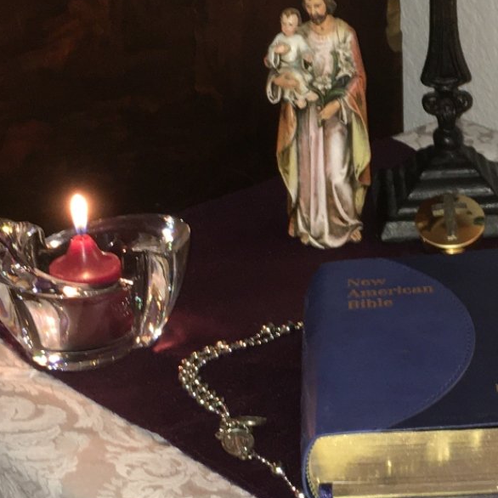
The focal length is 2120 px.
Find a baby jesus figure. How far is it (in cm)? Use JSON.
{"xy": [290, 64], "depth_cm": 93.7}
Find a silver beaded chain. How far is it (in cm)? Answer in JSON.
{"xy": [245, 424], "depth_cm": 83.6}
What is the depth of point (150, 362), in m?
0.89
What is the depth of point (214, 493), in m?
0.81
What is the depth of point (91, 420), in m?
0.85
